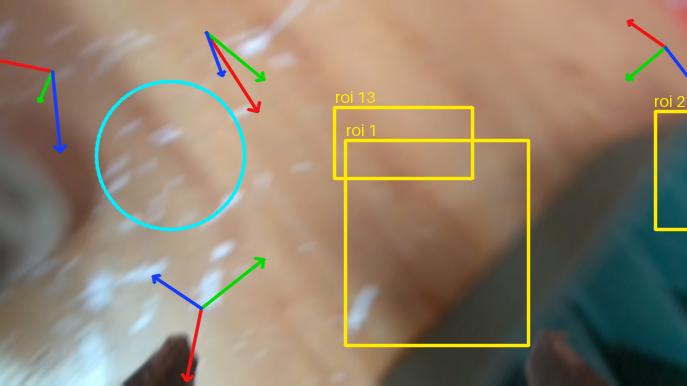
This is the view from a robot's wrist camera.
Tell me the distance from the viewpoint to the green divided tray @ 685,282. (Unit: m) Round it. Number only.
0.24
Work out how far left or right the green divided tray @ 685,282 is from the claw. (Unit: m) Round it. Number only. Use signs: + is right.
0.23
